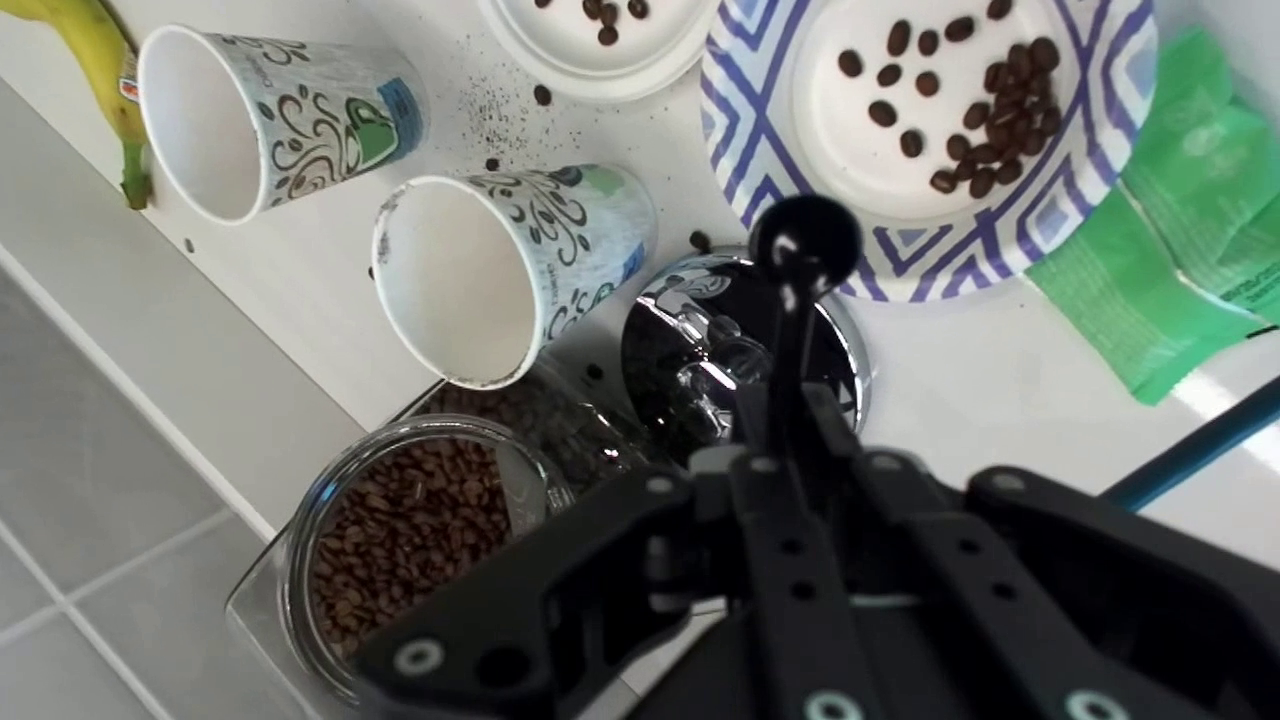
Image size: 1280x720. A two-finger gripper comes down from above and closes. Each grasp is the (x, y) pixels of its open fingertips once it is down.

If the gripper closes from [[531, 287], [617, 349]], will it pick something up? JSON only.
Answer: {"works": true}

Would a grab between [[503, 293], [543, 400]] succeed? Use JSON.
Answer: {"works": false, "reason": "blocked"}

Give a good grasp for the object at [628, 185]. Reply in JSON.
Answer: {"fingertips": [[471, 144], [598, 331]]}

